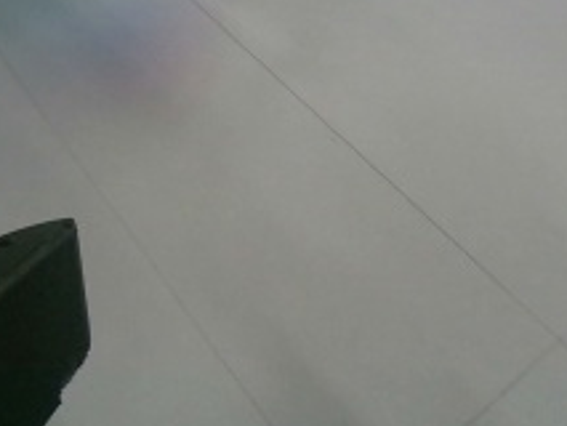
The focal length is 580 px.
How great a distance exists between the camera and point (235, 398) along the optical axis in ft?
0.62

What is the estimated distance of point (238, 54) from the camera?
0.27 metres

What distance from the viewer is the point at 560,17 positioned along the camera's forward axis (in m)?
0.27

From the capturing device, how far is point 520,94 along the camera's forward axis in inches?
9.70

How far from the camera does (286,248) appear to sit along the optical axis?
216 millimetres

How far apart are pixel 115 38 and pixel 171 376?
0.17 meters

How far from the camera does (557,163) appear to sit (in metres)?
0.23

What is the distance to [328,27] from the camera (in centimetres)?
27.7

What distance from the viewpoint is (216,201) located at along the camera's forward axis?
9.03 inches

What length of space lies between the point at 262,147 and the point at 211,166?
0.073ft

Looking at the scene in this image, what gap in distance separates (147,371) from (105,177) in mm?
85

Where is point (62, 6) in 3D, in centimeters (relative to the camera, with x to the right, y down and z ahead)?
(-11.1, -10.5, 29.8)

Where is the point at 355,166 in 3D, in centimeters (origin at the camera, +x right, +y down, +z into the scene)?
(3.0, -1.9, 23.3)

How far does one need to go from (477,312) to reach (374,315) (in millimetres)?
36

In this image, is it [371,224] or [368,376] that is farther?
[371,224]

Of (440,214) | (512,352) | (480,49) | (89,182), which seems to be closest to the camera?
(512,352)

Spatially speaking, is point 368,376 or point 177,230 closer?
point 368,376

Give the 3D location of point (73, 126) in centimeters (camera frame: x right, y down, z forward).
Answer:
(-9.1, -3.8, 25.5)

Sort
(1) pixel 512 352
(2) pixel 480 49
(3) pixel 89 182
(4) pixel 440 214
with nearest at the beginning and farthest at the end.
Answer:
(1) pixel 512 352 → (4) pixel 440 214 → (3) pixel 89 182 → (2) pixel 480 49

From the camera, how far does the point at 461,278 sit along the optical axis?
0.20m

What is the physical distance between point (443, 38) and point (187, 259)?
158mm

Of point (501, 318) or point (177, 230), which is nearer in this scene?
point (501, 318)

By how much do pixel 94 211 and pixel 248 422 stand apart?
10.3cm
